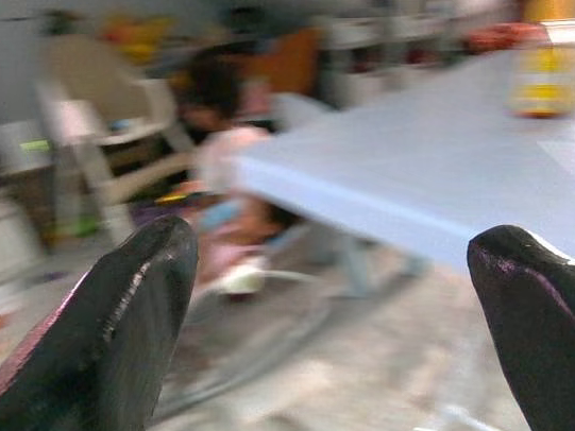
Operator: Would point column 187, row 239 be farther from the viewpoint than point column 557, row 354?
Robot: Yep
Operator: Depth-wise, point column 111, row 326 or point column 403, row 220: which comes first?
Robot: Point column 111, row 326
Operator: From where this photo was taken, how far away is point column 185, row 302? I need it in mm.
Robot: 95 millimetres
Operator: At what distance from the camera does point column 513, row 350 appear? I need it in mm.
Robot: 83 millimetres
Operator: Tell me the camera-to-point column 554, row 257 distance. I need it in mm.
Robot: 77 millimetres
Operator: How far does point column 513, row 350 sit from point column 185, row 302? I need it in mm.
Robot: 68 millimetres
